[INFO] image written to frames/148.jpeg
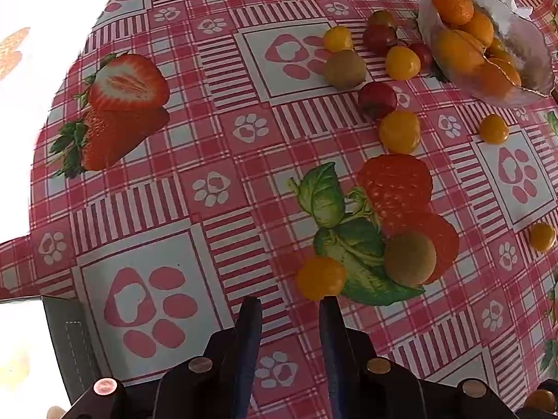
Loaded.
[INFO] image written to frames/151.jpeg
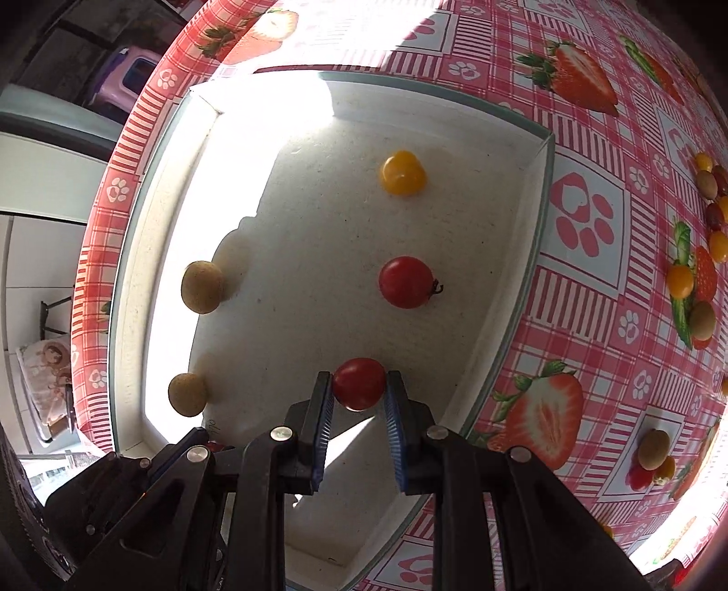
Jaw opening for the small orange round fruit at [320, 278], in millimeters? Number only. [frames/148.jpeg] 22
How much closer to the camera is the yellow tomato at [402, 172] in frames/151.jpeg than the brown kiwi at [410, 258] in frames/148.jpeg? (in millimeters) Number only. 29
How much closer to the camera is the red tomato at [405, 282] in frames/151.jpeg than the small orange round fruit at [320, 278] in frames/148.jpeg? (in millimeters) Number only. 26
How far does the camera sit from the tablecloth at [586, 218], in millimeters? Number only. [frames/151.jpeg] 103
